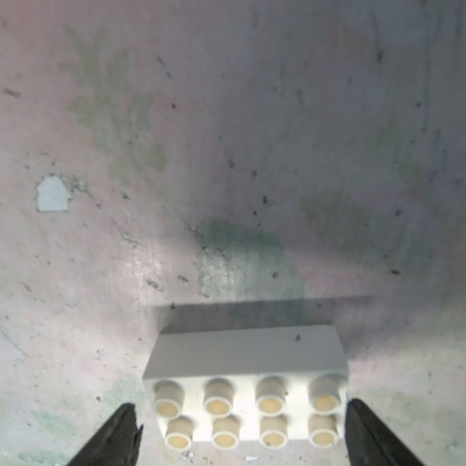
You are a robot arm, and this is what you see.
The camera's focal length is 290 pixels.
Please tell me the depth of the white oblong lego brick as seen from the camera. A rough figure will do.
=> 88 mm
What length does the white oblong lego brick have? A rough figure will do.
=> 63 mm
